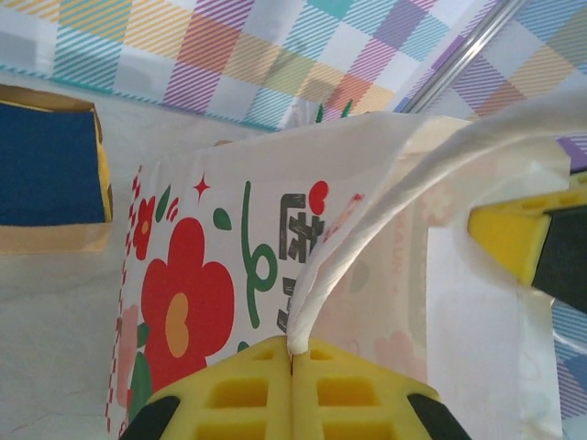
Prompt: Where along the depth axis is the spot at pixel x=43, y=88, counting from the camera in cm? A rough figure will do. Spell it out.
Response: fifty-five centimetres

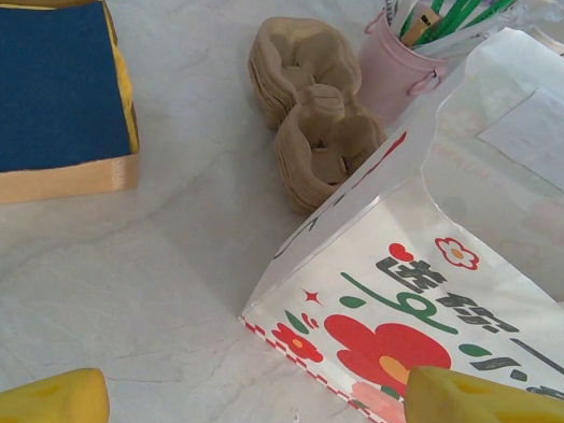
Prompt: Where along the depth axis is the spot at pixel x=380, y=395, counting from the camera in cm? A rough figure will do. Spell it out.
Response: thirty-two centimetres

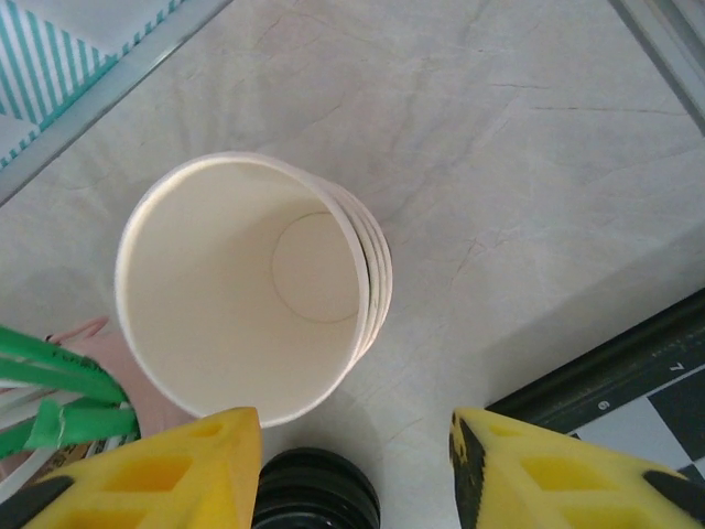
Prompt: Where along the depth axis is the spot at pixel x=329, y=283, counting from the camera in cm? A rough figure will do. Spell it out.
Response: twenty-seven centimetres

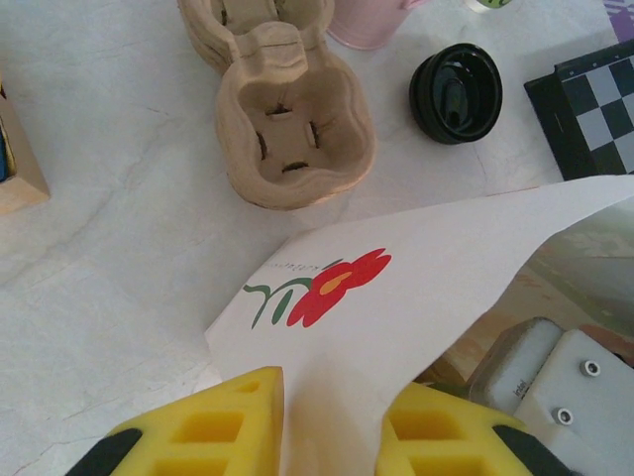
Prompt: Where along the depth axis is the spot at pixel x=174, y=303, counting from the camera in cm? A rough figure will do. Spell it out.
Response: thirty-one centimetres

